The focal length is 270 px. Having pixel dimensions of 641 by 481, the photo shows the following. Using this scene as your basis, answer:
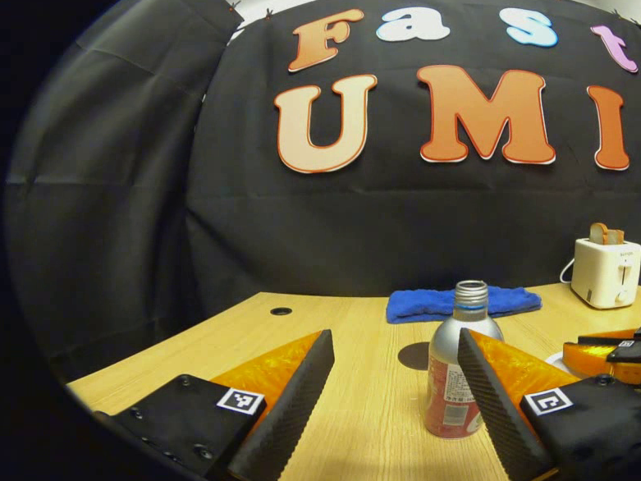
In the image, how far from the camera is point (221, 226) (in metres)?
0.804

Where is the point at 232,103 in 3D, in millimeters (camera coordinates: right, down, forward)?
(-337, -512, 757)

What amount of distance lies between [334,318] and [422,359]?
258mm

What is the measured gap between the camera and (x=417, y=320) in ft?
1.702

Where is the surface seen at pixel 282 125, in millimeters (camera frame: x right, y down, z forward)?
(-126, -364, 689)

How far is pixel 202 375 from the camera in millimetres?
345

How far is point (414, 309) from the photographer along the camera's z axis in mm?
537

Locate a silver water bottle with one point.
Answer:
(451,371)

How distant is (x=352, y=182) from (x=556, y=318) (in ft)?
1.972

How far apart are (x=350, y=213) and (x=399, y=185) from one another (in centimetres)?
14.5

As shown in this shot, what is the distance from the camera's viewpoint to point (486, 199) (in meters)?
0.525

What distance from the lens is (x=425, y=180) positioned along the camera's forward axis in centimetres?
57.0

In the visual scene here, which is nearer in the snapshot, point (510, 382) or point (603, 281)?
point (510, 382)

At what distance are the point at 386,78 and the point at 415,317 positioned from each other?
2.261 feet

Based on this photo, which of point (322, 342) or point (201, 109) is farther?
point (201, 109)

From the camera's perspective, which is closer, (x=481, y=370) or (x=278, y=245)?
(x=481, y=370)

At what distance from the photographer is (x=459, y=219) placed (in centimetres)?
56.1

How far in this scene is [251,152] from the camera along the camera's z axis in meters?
0.735
